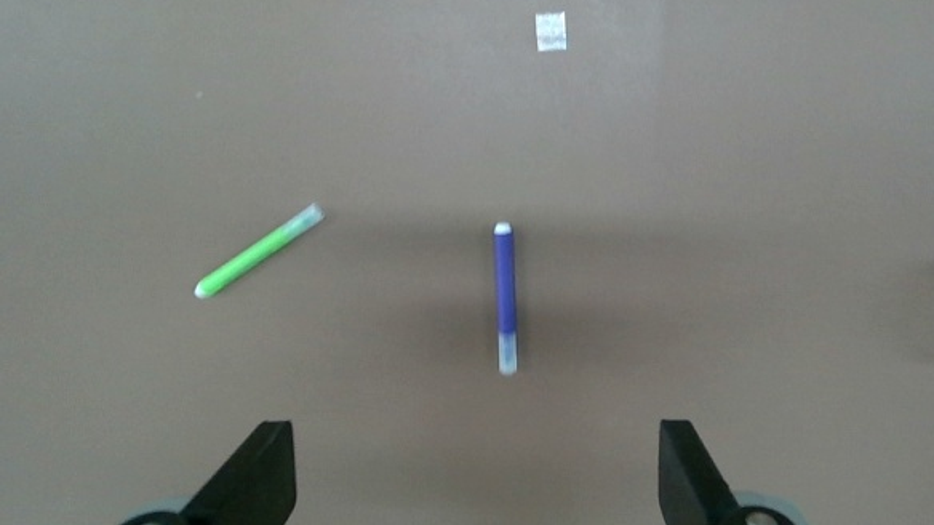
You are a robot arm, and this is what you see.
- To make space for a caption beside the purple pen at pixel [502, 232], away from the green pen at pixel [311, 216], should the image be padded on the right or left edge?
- right
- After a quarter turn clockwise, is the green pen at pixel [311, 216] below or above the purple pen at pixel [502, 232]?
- above
